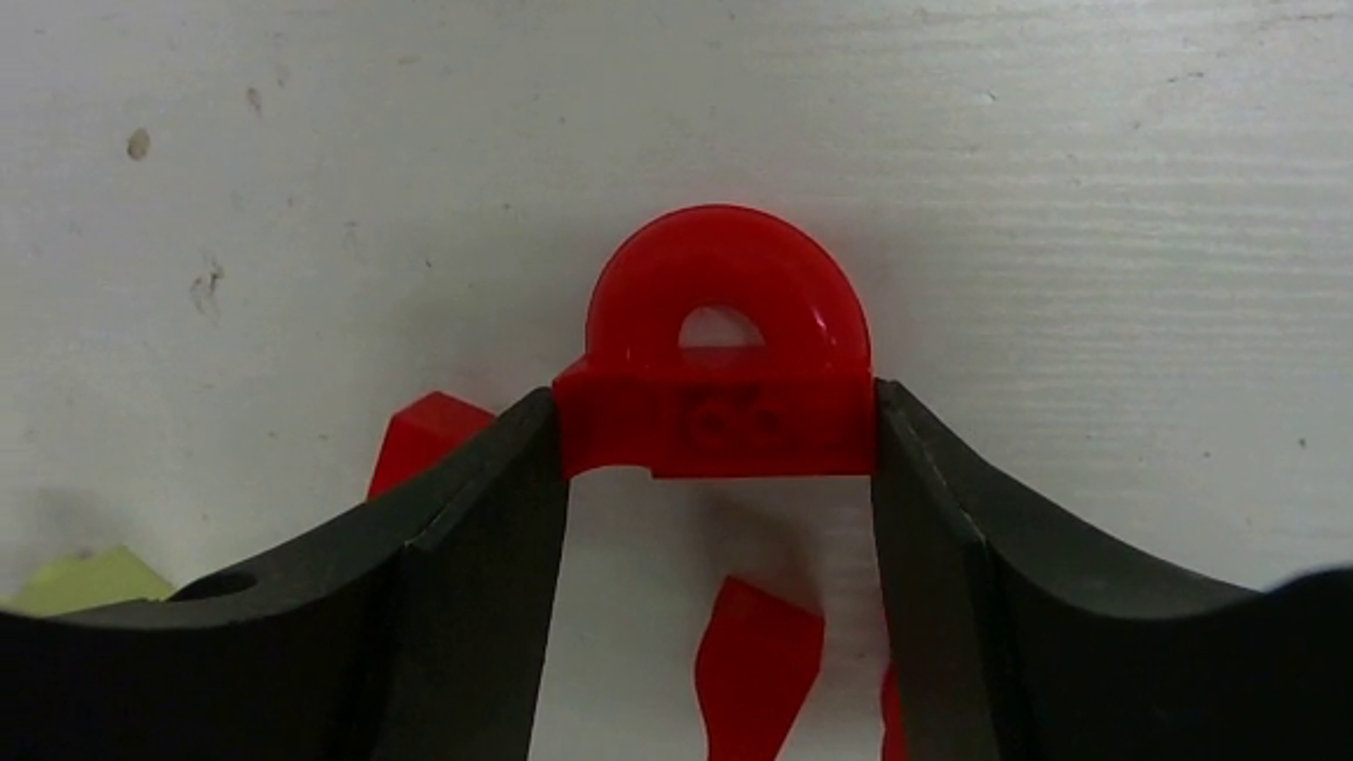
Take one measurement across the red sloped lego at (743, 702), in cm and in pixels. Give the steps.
Real size ≈ 1.7 cm
Opposite edges: (696, 680), (792, 725)
Size in pixels = √((792 - 696)² + (725 - 680)²) = 106 px
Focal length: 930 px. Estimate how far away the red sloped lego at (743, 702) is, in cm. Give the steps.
Distance from the camera = focal length · real size / size in pixels = 930 · 1.7 / 106 = 14.9 cm
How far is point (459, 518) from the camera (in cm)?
9.3
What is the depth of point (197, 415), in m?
0.170
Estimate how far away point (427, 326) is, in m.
0.161
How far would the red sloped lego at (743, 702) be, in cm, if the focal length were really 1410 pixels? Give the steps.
Distance from the camera = focal length · real size / size in pixels = 1410 · 1.7 / 106 = 22.6 cm
